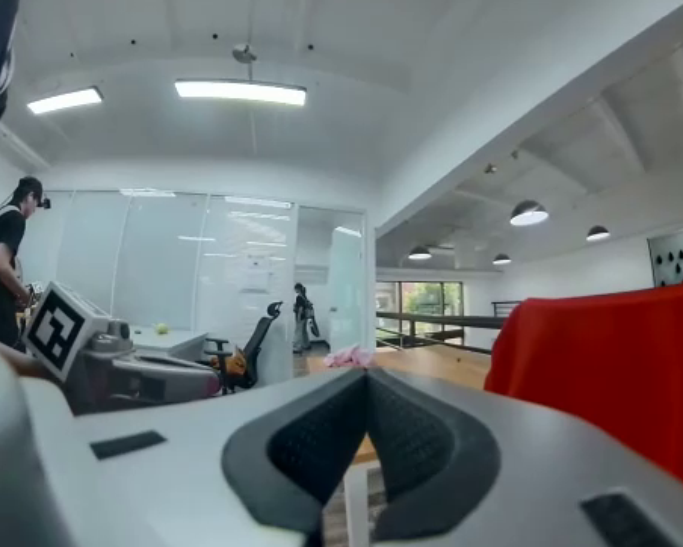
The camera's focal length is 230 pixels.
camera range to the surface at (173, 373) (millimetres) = 196
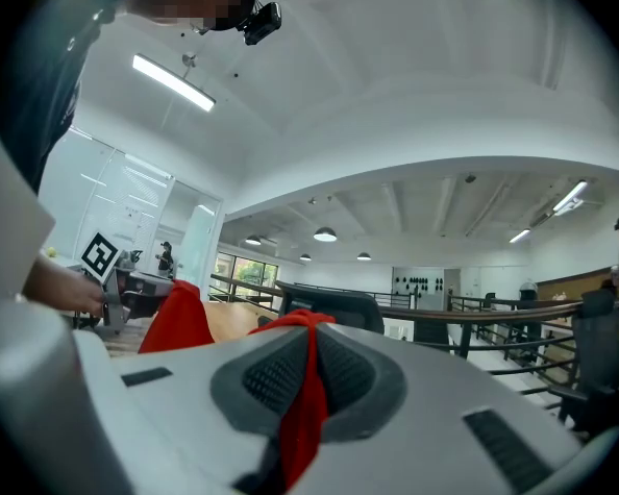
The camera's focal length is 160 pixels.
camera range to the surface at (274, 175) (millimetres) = 2298
